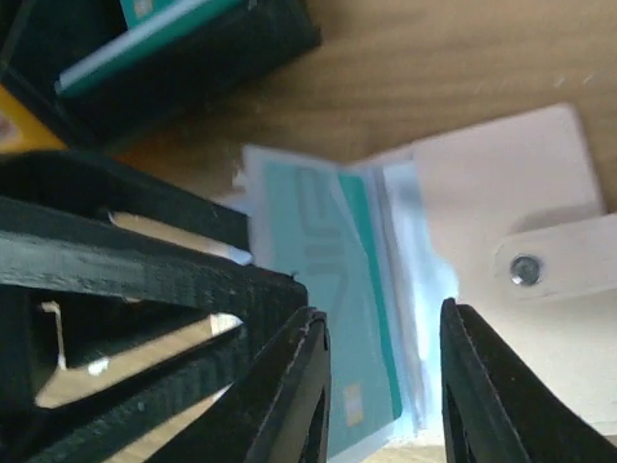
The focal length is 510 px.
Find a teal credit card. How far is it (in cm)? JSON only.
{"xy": [313, 231], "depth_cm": 16.2}
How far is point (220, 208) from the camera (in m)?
0.152
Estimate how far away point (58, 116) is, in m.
0.203
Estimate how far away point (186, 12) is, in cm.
17.9
